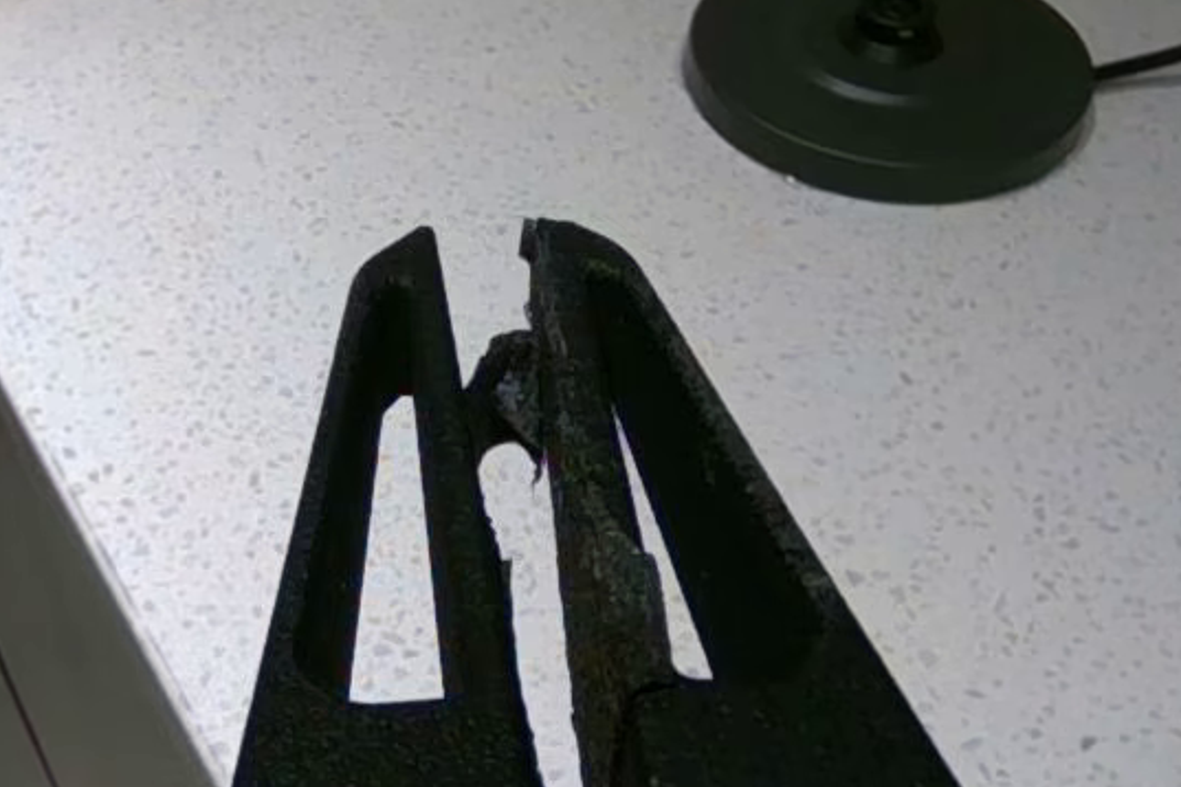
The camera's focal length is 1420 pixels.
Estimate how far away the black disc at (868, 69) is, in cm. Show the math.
Real size ≈ 14.0 cm
Endpoints: (689, 36), (1086, 111)
Size in the image = √((1086 - 689)² + (111 - 36)²) = 404 px
Depth = focal length × real size / size in the image = 1420 × 14.0 / 404 = 49.2 cm
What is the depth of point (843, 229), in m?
0.471
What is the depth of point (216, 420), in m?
0.418
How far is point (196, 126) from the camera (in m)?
0.521
